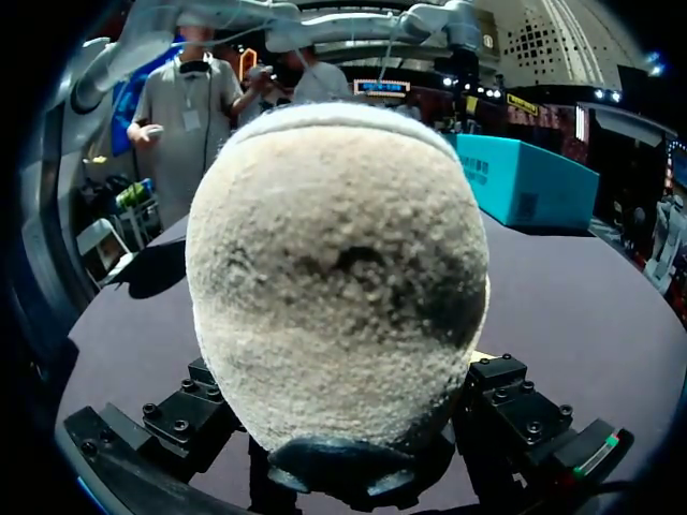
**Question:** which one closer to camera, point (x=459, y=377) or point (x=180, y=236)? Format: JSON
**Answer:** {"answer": "point (x=459, y=377)"}

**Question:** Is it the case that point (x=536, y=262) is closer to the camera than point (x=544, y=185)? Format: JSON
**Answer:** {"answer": true}

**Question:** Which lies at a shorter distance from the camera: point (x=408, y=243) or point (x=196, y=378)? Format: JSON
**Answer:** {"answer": "point (x=408, y=243)"}

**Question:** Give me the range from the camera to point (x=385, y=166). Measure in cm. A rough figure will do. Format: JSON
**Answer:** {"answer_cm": 4}

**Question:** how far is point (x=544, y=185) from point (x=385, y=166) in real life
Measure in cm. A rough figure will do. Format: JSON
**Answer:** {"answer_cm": 39}

